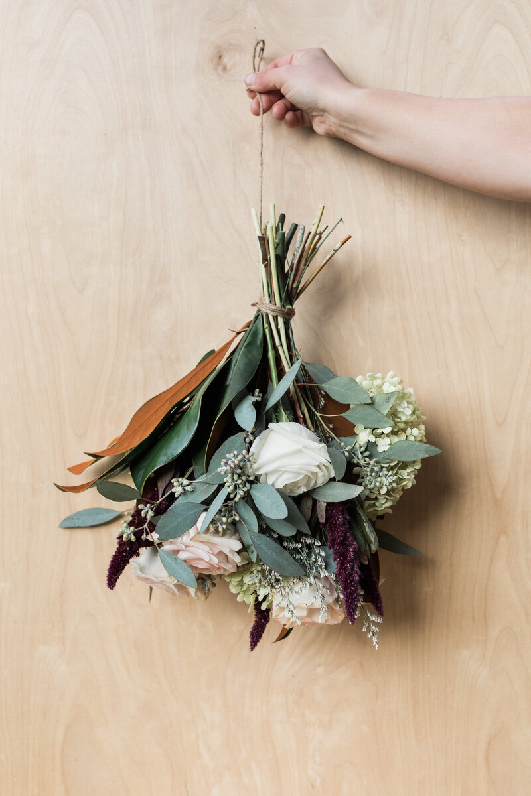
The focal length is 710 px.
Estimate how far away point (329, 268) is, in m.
0.85
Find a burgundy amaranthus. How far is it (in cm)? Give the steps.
Location: (344, 556)
Opposite edges: (334, 503), (354, 622)
Apparent size = sqrt((354 - 334)^2 + (622 - 503)^2) = 121 px
Real size ≈ 11.0 cm
Depth = focal length * real size / apparent size = 710 * 11.0 / 121 = 64.5 cm
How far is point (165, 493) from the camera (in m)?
0.72
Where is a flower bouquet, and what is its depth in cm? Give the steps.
Location: (264, 465)
Opposite edges: (251, 647), (322, 207)
Apparent size = sqrt((322 - 251)^2 + (647 - 207)^2) = 446 px
Real size ≈ 44.2 cm
Depth = focal length * real size / apparent size = 710 * 44.2 / 446 = 70.4 cm
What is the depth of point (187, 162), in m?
0.86
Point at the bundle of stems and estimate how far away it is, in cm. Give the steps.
Location: (287, 293)
Opposite edges: (273, 203), (284, 418)
Apparent size = sqrt((284 - 273)^2 + (418 - 203)^2) = 215 px
Real size ≈ 23.2 cm
Depth = focal length * real size / apparent size = 710 * 23.2 / 215 = 76.6 cm
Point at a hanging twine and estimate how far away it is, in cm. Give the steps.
Location: (255, 69)
Opposite edges: (258, 39), (261, 227)
Apparent size = sqrt((261 - 258)^2 + (227 - 39)^2) = 188 px
Real size ≈ 22.7 cm
Depth = focal length * real size / apparent size = 710 * 22.7 / 188 = 85.7 cm
